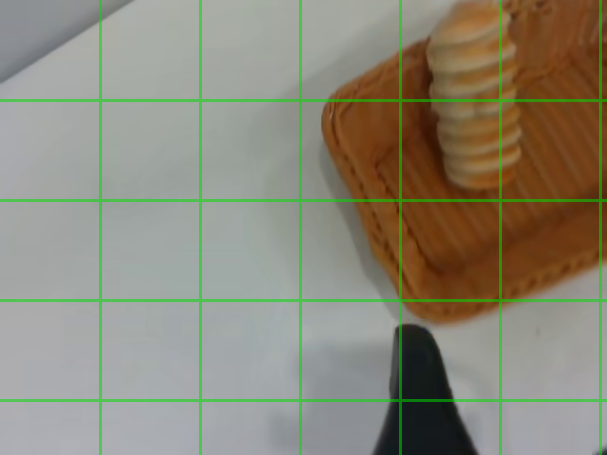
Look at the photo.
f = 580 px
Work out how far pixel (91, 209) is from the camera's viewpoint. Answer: 499mm.
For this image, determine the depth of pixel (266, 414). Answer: 441mm.
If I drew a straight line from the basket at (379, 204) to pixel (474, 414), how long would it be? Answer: 170mm.
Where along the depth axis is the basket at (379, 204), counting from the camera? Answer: 433mm.
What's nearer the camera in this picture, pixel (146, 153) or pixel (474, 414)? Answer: Pixel (474, 414).
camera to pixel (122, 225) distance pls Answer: 493mm.
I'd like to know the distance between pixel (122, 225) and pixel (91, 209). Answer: 32mm.
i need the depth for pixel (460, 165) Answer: 440mm.
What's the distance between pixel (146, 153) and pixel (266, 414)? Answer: 245mm.
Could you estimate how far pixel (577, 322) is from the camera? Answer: 441mm.
